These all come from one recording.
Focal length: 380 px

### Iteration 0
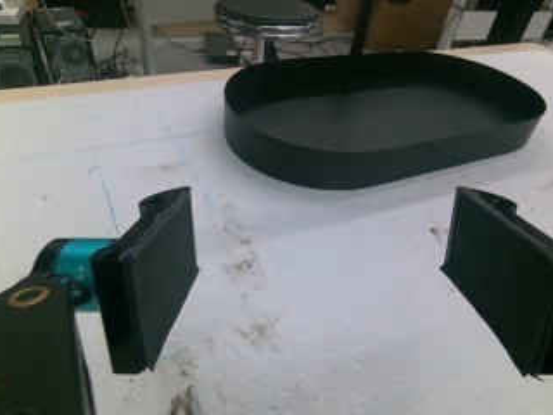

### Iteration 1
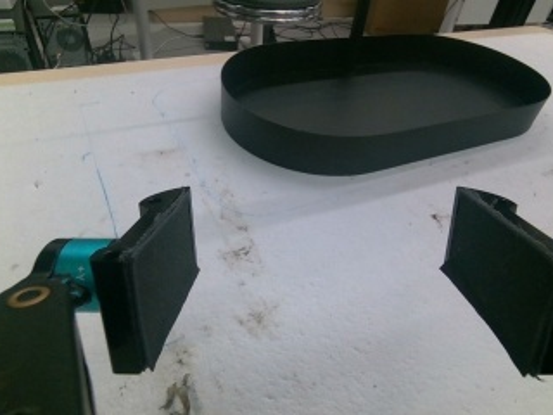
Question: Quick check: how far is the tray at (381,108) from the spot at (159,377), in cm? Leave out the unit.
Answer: 26.9

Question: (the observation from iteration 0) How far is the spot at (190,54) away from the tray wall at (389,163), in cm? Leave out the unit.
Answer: 209.5

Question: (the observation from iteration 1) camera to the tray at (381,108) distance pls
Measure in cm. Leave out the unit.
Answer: 32.1

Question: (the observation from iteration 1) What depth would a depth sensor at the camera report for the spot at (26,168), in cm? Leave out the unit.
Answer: 22.6

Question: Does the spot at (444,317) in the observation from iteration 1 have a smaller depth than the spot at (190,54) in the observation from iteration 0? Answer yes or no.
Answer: yes

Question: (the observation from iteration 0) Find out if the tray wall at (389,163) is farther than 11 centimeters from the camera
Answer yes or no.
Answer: yes

